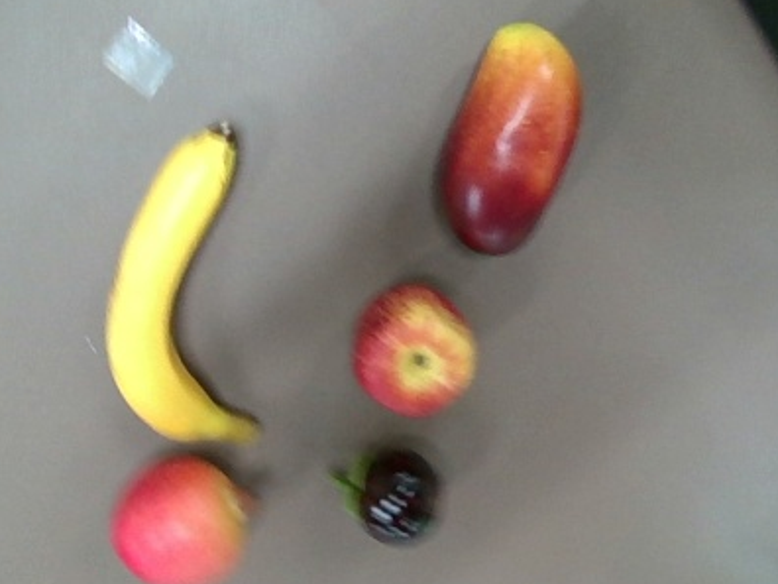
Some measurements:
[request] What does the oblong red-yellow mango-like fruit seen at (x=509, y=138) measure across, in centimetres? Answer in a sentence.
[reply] The span of the oblong red-yellow mango-like fruit seen at (x=509, y=138) from edge to edge is 6.3 centimetres.
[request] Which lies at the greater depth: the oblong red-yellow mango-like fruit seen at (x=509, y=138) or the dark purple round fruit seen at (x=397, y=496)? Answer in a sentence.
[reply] Of the oblong red-yellow mango-like fruit seen at (x=509, y=138) and the dark purple round fruit seen at (x=397, y=496), the one sitting further away is the dark purple round fruit.
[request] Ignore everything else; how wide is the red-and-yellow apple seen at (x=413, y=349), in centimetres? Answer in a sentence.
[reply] The width across the red-and-yellow apple seen at (x=413, y=349) works out to 6.5 centimetres.
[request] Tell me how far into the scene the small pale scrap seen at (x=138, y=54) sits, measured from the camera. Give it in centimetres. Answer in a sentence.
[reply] From the lens, the small pale scrap seen at (x=138, y=54) is about 40.2 centimetres away.
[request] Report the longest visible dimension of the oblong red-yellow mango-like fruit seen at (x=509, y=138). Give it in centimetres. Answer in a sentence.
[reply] Tip to tip, the oblong red-yellow mango-like fruit seen at (x=509, y=138) measures about 11.6 centimetres.
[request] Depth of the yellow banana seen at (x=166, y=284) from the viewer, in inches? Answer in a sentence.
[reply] The yellow banana seen at (x=166, y=284) appears at a camera distance of 16.5 inches.
